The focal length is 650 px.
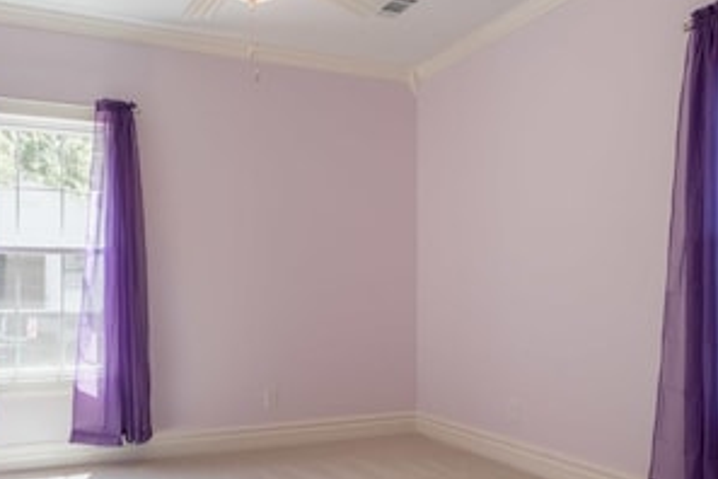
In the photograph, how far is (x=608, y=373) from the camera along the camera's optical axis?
350 centimetres

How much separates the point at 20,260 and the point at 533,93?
11.2ft

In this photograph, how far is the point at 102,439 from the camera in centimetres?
403

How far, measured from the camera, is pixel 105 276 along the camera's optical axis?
4.15 m

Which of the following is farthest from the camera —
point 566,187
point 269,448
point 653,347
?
point 269,448

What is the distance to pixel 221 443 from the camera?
448 centimetres

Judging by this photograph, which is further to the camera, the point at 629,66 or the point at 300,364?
the point at 300,364

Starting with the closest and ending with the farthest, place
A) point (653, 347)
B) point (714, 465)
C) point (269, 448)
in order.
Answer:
point (714, 465)
point (653, 347)
point (269, 448)

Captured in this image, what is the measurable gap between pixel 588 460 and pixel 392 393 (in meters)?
1.86

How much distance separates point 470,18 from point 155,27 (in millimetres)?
2067

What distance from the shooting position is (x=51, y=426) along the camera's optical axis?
4.07 m

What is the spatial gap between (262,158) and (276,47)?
790 millimetres

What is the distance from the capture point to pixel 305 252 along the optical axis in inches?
193

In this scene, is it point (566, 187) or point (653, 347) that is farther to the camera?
point (566, 187)

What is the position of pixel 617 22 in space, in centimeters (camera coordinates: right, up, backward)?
(137, 113, -360)

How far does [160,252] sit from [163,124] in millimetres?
873

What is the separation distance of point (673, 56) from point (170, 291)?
10.8 feet

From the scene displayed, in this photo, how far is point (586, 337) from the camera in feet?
12.0

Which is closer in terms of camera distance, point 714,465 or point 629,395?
point 714,465

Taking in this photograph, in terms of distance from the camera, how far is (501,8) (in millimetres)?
4244

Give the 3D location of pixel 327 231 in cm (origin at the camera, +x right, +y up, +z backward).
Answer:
(-24, 5, -500)

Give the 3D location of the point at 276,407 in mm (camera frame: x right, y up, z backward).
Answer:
(-608, -1248, -4705)

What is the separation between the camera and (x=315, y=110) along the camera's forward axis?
5028mm
